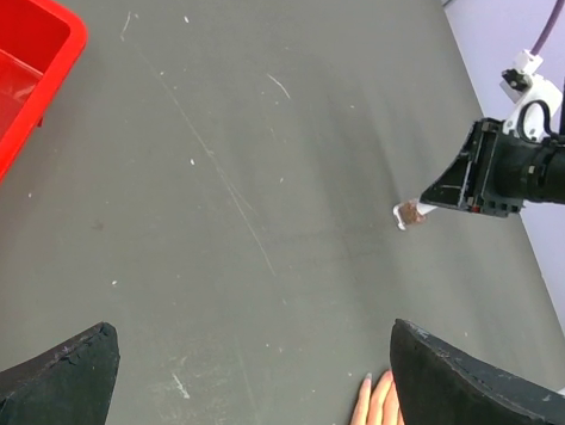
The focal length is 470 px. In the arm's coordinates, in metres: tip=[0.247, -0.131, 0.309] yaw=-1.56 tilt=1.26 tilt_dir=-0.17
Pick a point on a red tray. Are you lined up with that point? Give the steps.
Red tray: at (19, 41)
Where the gripper would land if lowered vertically: (90, 397)
Gap right in the picture ≈ -0.105 m
Gap up in the picture ≈ 0.304 m
Picture right, in the arm's axes = (cos(yaw), sin(yaw)) = (cos(-1.56), sin(-1.56)) = (0.011, -1.000)
Picture up, in the arm's axes = (-sin(yaw), cos(yaw)) = (1.000, 0.011)
Move = gap right × picture right + gap up × picture up = -0.105 × (0.011, -1.000) + 0.304 × (1.000, 0.011) = (0.303, 0.108) m
Goal = tip + move = (0.247, -0.131) + (0.303, 0.108) = (0.550, -0.023) m
Distance to move = √(0.303² + 0.108²) = 0.322 m
Lined up (within 0.02 m)? 0.322 ≥ 0.02, so no
